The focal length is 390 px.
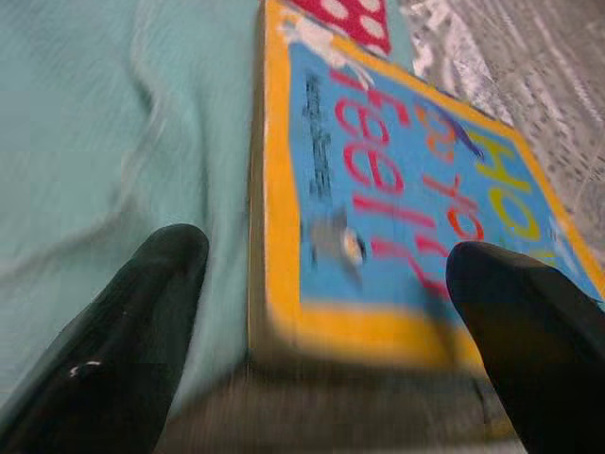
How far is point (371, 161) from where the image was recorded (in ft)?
0.435

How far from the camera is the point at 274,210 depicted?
0.099 m

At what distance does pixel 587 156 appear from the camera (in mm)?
281

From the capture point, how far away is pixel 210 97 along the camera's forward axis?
11.9cm

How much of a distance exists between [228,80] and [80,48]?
0.042 metres

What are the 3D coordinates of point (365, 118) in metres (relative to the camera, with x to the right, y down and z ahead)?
(0.022, -0.041, 0.146)

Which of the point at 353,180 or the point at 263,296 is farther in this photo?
the point at 353,180

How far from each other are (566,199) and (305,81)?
0.179 metres

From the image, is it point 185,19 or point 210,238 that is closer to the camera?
point 210,238

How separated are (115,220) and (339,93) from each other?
95mm

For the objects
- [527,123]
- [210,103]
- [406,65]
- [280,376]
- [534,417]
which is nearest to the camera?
[534,417]

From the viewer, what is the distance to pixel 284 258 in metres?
0.092

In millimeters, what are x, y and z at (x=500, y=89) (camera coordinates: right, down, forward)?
(137, -98, 274)

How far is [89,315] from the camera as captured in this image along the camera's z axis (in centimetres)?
6.1

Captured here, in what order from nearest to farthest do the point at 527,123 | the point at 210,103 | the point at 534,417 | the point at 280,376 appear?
the point at 534,417, the point at 280,376, the point at 210,103, the point at 527,123

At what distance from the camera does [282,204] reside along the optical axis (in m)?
0.101

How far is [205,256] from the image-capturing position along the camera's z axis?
3.66 inches

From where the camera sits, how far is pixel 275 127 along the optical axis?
0.116 meters

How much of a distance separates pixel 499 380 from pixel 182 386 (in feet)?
0.218

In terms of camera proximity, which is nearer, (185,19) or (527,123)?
(185,19)

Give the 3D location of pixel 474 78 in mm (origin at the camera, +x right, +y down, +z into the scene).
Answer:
(113, -102, 263)

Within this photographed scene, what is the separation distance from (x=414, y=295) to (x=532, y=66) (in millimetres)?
316

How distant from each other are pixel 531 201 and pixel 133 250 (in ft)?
0.583
